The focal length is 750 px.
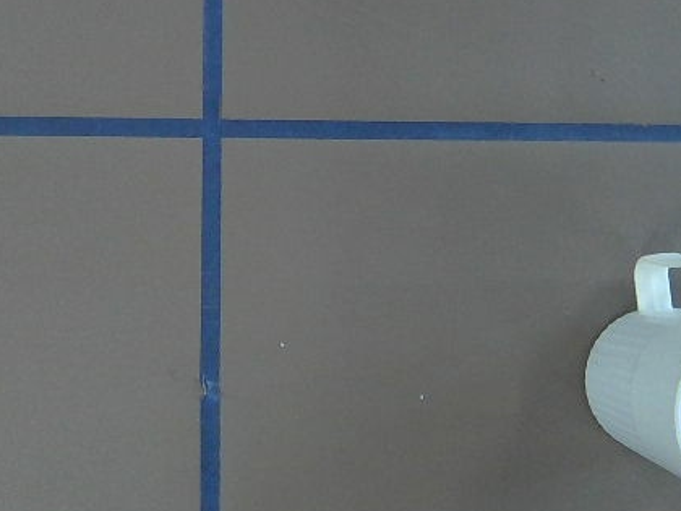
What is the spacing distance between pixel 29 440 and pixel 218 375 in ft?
0.320

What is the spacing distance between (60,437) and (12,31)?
0.671ft

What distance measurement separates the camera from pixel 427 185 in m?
0.397

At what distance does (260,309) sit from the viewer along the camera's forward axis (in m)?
0.387

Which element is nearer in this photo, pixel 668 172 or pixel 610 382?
pixel 610 382

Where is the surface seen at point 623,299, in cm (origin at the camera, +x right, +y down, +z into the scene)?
(15.2, 2.3, 40.8)

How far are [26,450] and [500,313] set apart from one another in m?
0.250

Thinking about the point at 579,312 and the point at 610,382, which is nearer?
the point at 610,382

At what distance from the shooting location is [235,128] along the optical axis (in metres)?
0.386

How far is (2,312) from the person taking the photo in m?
0.373

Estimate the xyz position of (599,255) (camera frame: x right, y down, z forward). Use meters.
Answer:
(0.138, 0.000, 0.406)

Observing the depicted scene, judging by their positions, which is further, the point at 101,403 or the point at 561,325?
the point at 561,325

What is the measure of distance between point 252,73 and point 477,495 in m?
0.249

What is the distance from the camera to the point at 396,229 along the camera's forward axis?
0.395 meters

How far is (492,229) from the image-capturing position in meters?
0.400

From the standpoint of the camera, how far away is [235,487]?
385mm

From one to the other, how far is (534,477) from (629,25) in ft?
0.814

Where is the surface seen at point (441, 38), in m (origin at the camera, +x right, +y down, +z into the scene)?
(0.054, -0.115, 0.398)

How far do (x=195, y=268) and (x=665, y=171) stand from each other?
10.11 inches

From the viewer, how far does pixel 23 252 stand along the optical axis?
0.375m

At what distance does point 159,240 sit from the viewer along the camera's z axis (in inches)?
15.03
